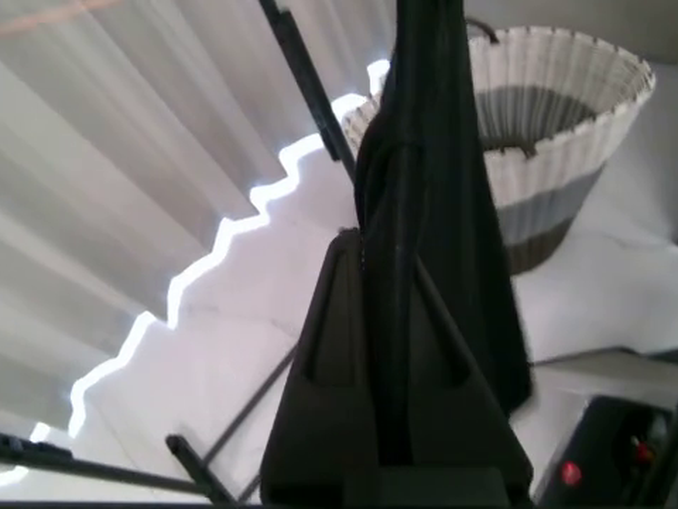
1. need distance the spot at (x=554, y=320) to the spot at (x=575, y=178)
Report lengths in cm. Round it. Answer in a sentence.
The distance separating the spot at (x=554, y=320) and the spot at (x=575, y=178) is roughly 34 cm.
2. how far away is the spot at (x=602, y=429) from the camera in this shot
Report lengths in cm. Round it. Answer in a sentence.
The spot at (x=602, y=429) appears at a camera distance of 70 cm.
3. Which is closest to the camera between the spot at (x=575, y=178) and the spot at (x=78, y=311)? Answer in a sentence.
Of the spot at (x=575, y=178) and the spot at (x=78, y=311), nearest the camera position is the spot at (x=575, y=178).
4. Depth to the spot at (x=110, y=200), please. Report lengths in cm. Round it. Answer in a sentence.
The camera sees the spot at (x=110, y=200) at a depth of 116 cm.
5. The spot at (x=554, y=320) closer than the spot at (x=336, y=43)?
Yes.
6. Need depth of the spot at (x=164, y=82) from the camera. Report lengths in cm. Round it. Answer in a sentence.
The z-distance from the camera to the spot at (x=164, y=82) is 114 cm.
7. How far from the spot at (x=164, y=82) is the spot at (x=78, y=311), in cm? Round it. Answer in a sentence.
Going straight from the spot at (x=78, y=311) to the spot at (x=164, y=82) covers 65 cm.
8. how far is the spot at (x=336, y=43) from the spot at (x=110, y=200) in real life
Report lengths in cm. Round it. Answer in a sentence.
Taking depth into account, the spot at (x=110, y=200) and the spot at (x=336, y=43) are 84 cm apart.
